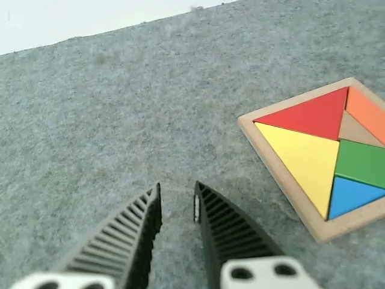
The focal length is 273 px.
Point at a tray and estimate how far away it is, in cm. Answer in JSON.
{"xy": [283, 181], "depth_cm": 18.9}
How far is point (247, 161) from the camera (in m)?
0.209
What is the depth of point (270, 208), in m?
0.188
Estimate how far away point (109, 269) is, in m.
0.077
